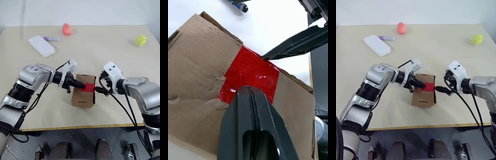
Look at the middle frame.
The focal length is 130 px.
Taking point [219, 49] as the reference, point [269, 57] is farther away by 2.7 cm.
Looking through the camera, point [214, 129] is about 7.6 cm away.
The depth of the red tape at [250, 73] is 11.8 cm.
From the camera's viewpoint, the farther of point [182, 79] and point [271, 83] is point [271, 83].
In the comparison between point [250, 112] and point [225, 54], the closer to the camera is point [250, 112].
